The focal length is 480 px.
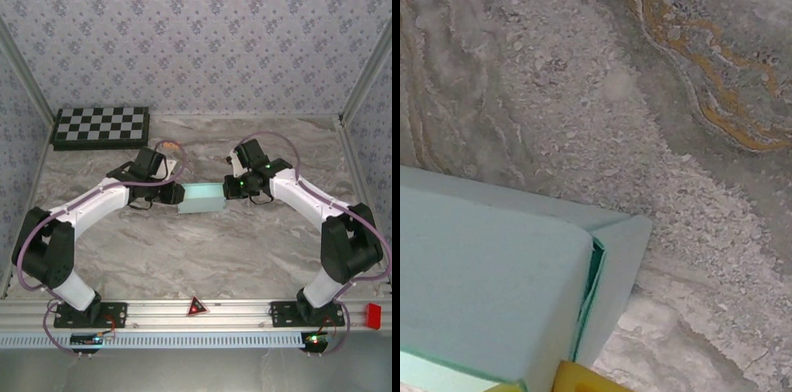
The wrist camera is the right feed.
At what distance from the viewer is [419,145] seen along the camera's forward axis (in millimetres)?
217

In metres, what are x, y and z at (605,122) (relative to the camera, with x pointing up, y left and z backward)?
(0.030, -0.003, -0.198)

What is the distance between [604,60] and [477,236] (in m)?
0.118

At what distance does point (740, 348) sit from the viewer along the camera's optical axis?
0.185 metres

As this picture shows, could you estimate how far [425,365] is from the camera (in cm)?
7.8

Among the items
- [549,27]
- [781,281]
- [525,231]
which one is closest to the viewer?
[525,231]

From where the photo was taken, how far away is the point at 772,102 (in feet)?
0.603

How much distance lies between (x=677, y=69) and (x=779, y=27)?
38mm

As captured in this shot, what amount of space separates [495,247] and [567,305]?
2.0 centimetres

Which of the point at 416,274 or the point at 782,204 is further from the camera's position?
the point at 782,204

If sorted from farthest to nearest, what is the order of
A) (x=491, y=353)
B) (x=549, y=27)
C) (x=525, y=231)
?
(x=549, y=27) → (x=525, y=231) → (x=491, y=353)

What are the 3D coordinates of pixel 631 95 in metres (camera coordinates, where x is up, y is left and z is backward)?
(0.040, -0.014, -0.195)

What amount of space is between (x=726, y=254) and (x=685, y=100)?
0.200 feet

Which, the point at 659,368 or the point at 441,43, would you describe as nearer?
the point at 659,368

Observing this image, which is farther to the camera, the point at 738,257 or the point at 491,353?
the point at 738,257

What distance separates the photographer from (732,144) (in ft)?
0.613

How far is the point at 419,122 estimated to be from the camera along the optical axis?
0.713ft

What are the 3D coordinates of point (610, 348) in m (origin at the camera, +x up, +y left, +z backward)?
(-0.062, -0.006, -0.196)

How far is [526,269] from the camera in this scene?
9.5 cm

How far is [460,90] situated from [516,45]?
3.2cm

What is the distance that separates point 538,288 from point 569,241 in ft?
0.049

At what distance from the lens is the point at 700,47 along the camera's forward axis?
190 millimetres

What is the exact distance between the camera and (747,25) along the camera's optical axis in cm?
18.6
